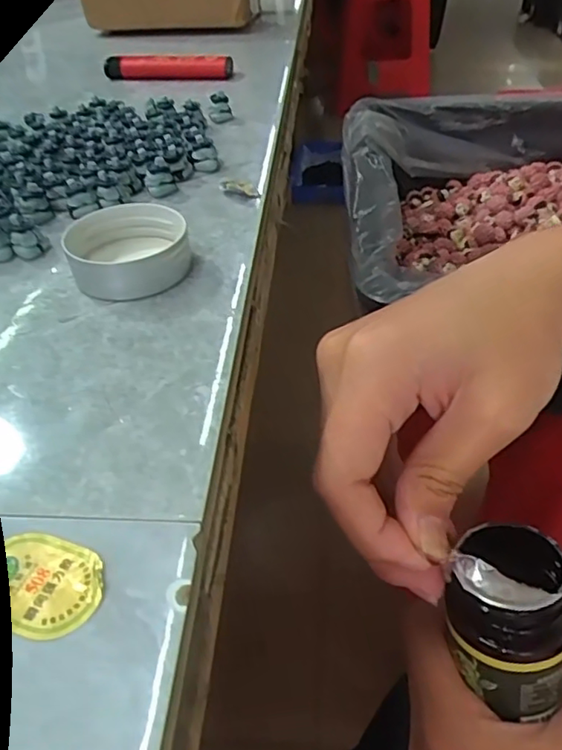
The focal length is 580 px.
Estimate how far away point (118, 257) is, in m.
0.184
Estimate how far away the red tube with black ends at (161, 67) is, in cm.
34.5
